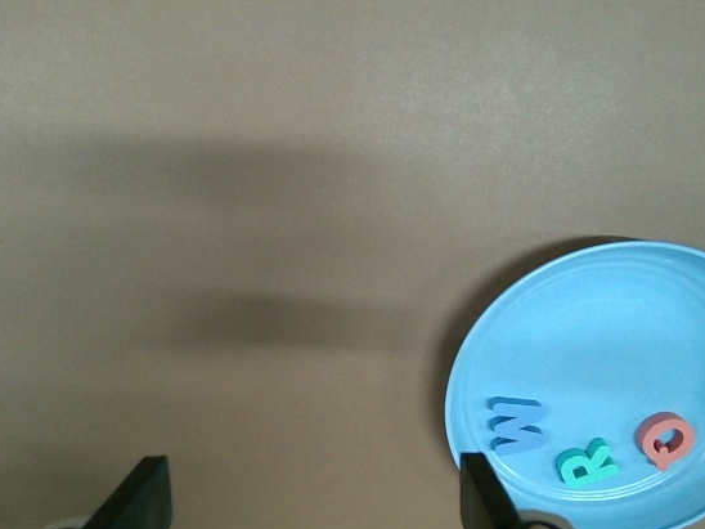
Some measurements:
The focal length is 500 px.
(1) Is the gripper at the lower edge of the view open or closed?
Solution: The gripper is open, with a wide gap between its two dark fingers.
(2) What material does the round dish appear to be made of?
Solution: Plastic
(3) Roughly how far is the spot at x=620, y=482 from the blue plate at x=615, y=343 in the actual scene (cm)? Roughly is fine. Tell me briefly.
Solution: About 10 centimetres.
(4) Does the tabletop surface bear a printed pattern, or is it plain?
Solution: The surface is plain, with only soft shadows falling across it.
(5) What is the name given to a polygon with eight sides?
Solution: An octagon
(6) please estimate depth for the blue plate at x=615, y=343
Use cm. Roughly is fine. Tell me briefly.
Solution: It's about 30 centimetres away.
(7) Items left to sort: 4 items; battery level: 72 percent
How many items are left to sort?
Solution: There are 4 items left to sort.
